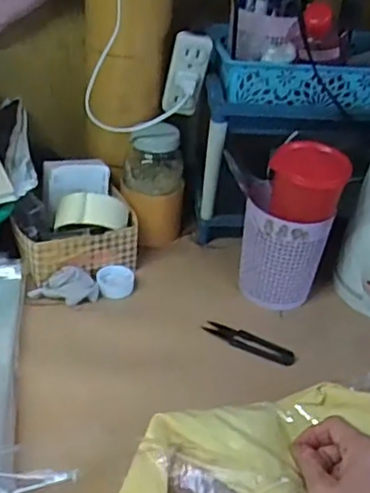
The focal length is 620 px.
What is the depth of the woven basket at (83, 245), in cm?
71.7
